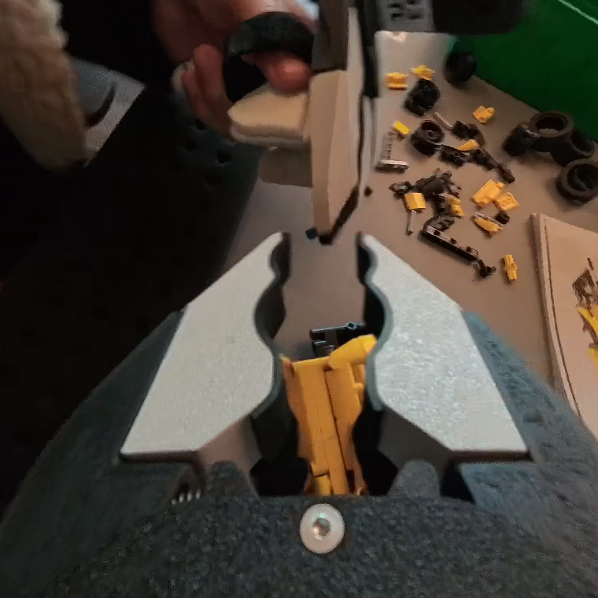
From where this photo was taken, how far away is the spot at x=23, y=262? Answer in cm. 21.1
What's the straight distance from the spot at x=23, y=262 over to the spot at x=581, y=145? Answer in cm. 53.1
How far does the spot at x=476, y=409 sit from the spot at x=85, y=196? Answer in cm. 24.4
From the viewpoint of this shot, is the spot at x=476, y=409 under 20cm away? Answer yes or no. yes
Need the camera-distance difference: the spot at x=587, y=330 minus the spot at x=424, y=359. Answer in cm. 22.7
The spot at x=85, y=196 and the spot at x=581, y=145: which one is nearer to the camera? spot at x=85, y=196
What's the depth to the spot at x=468, y=168? Answer in cm. 35.1
Can you measure the spot at x=424, y=359 to the spot at x=468, y=168? Answer in cm. 34.1
